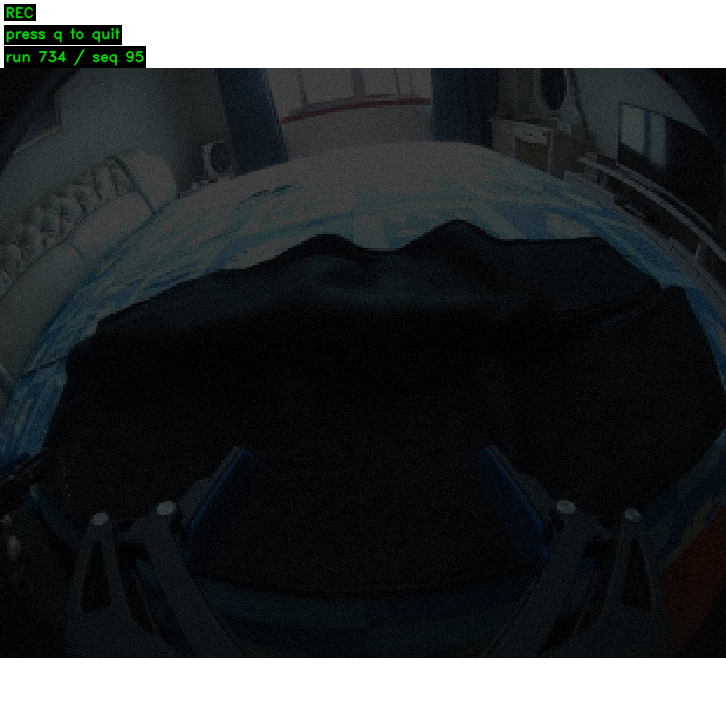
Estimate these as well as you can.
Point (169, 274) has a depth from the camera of 377 millimeters.
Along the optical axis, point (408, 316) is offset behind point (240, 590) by 72 millimeters.
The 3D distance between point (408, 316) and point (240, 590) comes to 186 millimeters.
